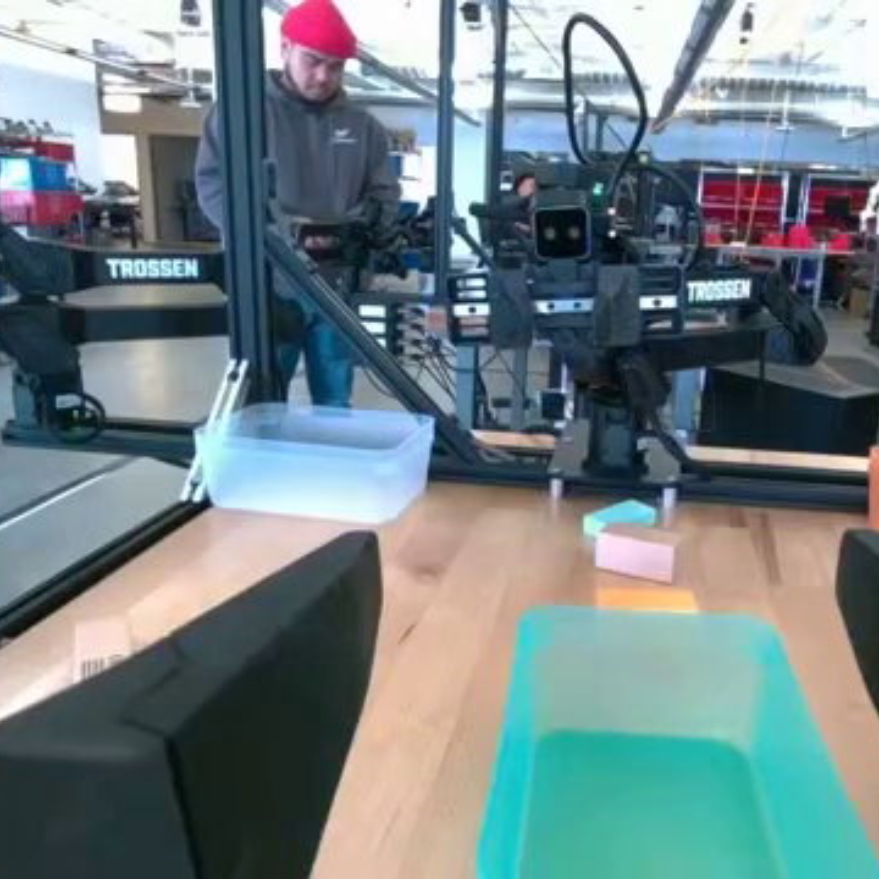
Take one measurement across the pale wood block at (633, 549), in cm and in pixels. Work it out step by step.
Physical size ≈ 6.2 cm
Endpoints: (596, 542), (675, 558)
Apparent size = √((675 - 596)² + (558 - 542)²) = 81 px
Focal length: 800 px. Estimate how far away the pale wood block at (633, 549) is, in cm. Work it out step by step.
Depth = focal length · physical size / apparent size = 800 · 6.2 / 81 = 61.2 cm
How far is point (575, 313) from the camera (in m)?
0.63
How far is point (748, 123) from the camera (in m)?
4.47
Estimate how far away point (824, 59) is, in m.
4.38
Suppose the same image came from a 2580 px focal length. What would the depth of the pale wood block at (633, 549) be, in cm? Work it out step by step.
Depth = focal length · physical size / apparent size = 2580 · 6.2 / 81 = 197.5 cm
